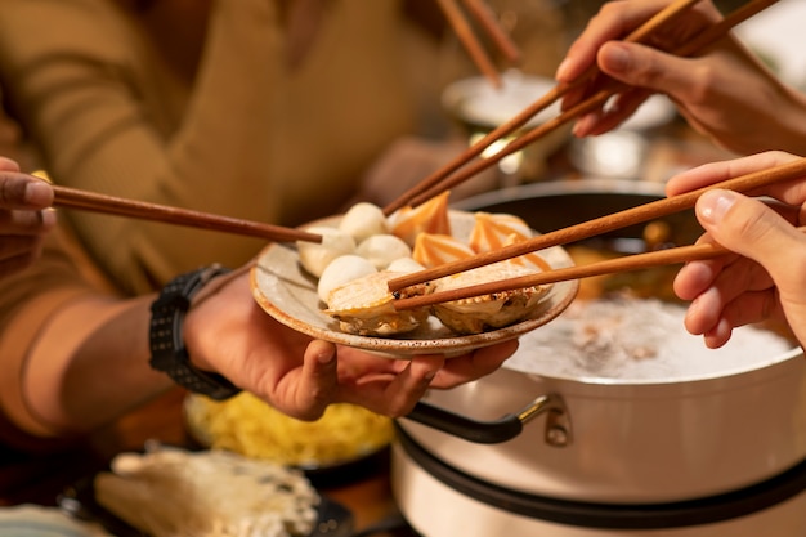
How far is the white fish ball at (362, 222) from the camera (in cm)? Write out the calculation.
Edge pixels: (339, 229), (383, 214)
Physical size ≈ 2.5 cm
Apparent size = √((383 - 339)² + (229 - 214)²) = 46 px
Focal length ≈ 1700 px
Depth = focal length · physical size / apparent size = 1700 · 2.5 / 46 = 92.4 cm
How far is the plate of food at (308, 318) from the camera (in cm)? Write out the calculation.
Edge pixels: (262, 310), (567, 252)
Physical size ≈ 15.3 cm
Apparent size = √((567 - 262)² + (310 - 252)²) = 310 px
Depth = focal length · physical size / apparent size = 1700 · 15.3 / 310 = 83.9 cm
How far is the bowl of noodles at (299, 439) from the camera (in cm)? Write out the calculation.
Edge pixels: (185, 419), (391, 441)
Physical size ≈ 12.8 cm
Apparent size = √((391 - 185)² + (441 - 419)²) = 207 px
Depth = focal length · physical size / apparent size = 1700 · 12.8 / 207 = 105.1 cm
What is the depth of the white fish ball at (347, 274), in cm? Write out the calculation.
Edge pixels: (318, 297), (372, 263)
Physical size ≈ 3.2 cm
Apparent size = √((372 - 318)² + (297 - 263)²) = 64 px
Depth = focal length · physical size / apparent size = 1700 · 3.2 / 64 = 85.0 cm
